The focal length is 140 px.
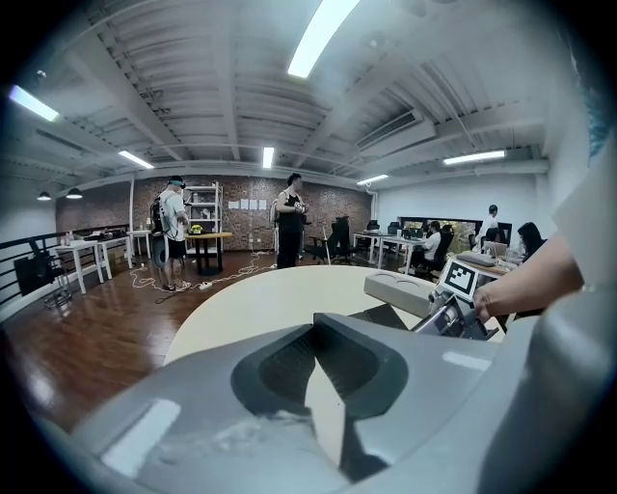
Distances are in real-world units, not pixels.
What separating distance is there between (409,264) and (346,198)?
3.399 meters

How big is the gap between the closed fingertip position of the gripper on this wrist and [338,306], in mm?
383

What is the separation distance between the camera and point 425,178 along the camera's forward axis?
3174mm

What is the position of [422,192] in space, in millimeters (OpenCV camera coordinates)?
(3503, -1519, 3730)

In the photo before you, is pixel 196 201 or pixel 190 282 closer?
pixel 190 282

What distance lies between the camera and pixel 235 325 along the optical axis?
31.7 centimetres

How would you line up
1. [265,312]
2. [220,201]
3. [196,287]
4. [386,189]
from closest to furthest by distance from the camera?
[265,312]
[196,287]
[220,201]
[386,189]

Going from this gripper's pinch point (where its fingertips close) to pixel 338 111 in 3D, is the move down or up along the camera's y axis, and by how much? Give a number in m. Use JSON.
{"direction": "up", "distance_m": 2.032}

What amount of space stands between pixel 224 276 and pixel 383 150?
3947mm

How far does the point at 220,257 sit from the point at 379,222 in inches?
209.82

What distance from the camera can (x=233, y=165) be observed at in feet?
11.636

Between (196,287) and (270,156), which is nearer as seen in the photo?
(196,287)

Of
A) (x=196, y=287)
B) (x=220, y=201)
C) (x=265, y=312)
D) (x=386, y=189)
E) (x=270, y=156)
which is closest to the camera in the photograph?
(x=265, y=312)

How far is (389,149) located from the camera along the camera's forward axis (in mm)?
2451

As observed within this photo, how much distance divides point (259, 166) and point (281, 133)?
1.271 metres

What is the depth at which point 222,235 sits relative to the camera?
2248 millimetres

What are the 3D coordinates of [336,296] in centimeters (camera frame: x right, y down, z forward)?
(9.9, 20.3, 50.8)

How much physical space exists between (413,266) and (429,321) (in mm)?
3008

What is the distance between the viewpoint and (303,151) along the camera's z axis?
3227mm

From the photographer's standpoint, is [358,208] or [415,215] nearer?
[415,215]

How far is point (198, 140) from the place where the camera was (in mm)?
2499

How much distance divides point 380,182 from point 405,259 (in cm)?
288.8

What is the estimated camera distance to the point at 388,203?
4.846 m

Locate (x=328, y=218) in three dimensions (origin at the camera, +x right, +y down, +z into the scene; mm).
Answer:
(625, -778, 4874)

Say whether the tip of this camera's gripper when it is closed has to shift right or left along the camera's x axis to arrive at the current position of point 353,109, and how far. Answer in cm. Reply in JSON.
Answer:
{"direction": "right", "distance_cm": 58.8}

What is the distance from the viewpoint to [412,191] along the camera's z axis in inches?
158.83

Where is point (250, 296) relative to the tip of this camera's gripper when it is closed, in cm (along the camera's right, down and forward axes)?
(-21.4, 13.8, 35.4)
